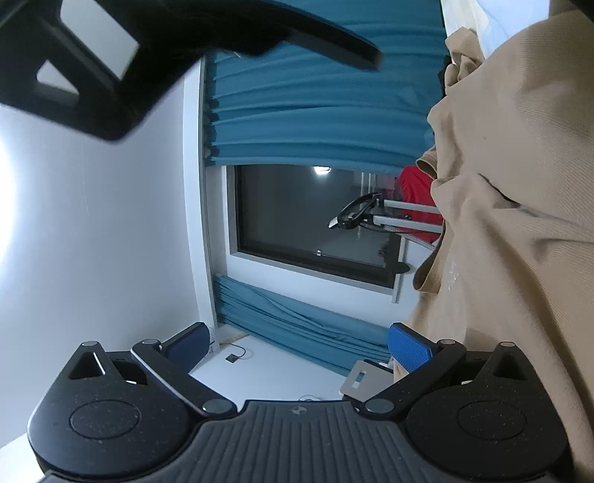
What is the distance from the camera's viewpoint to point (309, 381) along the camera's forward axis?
2.003 metres

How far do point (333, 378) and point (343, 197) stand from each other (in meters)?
1.381

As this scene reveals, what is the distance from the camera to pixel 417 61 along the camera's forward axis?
3.872ft

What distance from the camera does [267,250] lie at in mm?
2392

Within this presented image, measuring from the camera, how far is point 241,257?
2418 mm

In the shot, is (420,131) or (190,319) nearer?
(420,131)

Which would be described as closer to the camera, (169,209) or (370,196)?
(370,196)

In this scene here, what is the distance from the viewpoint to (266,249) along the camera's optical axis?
2.395 metres

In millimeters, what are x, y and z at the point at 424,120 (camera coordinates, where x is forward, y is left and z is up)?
(1272, -683, 754)

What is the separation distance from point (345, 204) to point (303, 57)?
3.556 ft

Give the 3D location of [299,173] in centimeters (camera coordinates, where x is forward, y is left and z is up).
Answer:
(201.3, 0.5, 64.0)

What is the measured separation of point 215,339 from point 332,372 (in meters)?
1.059

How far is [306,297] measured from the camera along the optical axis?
219.0cm

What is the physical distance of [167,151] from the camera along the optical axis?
6.274 ft

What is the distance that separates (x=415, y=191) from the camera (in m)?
1.183

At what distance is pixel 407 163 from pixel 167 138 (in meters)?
1.770

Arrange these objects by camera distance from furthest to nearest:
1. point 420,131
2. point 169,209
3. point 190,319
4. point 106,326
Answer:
point 190,319
point 169,209
point 106,326
point 420,131
